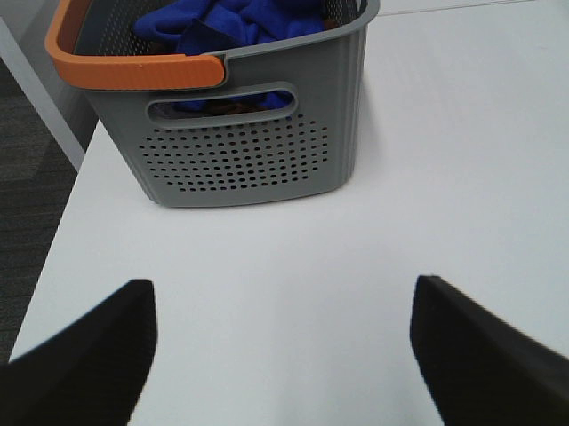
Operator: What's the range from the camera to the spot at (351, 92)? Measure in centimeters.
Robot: 36.8 centimeters
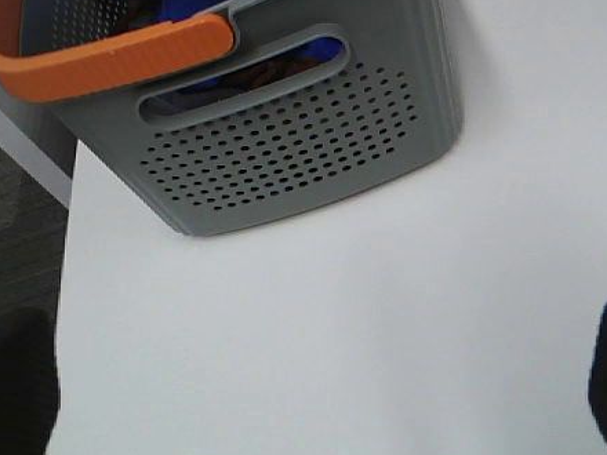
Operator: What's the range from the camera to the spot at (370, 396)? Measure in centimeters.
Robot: 39.8 centimeters
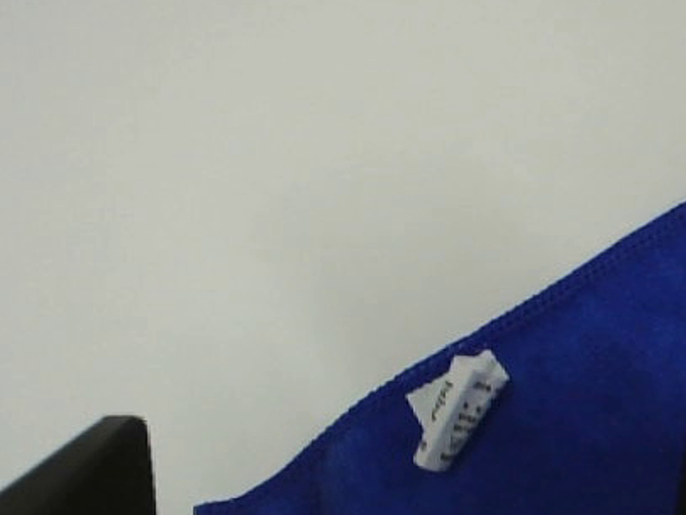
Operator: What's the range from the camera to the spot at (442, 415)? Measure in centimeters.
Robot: 21.5 centimeters
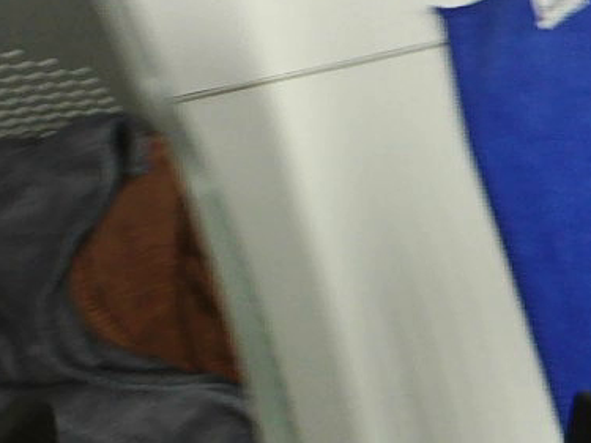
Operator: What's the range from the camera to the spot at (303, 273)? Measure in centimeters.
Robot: 42.0 centimeters
